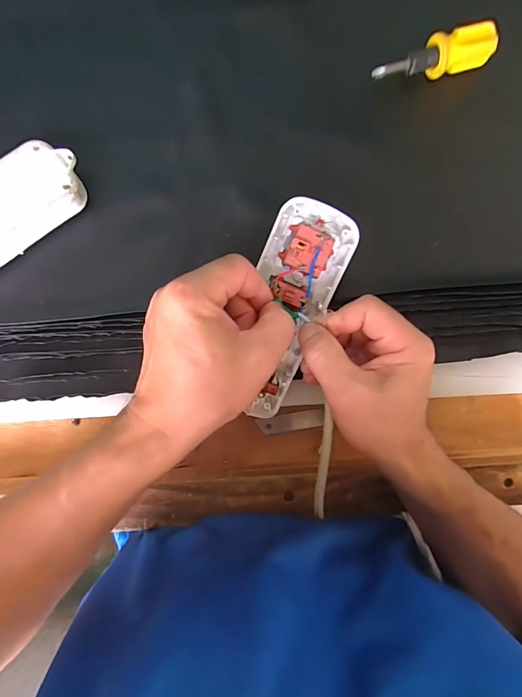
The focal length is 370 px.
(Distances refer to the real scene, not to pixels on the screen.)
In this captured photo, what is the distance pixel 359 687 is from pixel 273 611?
0.166ft

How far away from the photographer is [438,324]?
29.6cm

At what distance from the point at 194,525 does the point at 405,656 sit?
0.17m

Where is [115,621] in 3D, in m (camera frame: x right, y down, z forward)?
(-0.086, 0.161, 0.220)

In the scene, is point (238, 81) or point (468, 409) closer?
point (238, 81)

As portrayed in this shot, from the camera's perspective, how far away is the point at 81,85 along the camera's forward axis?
301 mm

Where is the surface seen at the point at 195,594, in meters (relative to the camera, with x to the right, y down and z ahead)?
(-0.038, 0.144, 0.218)

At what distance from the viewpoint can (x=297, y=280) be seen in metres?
0.27

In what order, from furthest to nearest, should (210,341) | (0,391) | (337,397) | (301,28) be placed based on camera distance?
(301,28), (0,391), (337,397), (210,341)

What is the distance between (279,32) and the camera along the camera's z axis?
0.31 m

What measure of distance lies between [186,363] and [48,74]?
0.940ft

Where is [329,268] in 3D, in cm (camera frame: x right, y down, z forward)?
(5.1, -5.9, 27.5)

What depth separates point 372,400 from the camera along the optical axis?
0.22m

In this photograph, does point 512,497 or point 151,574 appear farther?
point 512,497

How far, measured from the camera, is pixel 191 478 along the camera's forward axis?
317mm

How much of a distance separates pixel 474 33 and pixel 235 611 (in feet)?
1.37

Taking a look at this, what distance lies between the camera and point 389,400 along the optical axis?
22.2 centimetres

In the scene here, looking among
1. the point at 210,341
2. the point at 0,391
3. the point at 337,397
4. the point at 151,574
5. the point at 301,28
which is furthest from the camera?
the point at 301,28

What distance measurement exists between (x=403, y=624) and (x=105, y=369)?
25.2 cm

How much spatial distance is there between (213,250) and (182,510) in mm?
209

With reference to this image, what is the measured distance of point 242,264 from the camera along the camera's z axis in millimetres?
220

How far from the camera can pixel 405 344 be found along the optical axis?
228 millimetres

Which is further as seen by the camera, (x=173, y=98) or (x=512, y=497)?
(x=512, y=497)
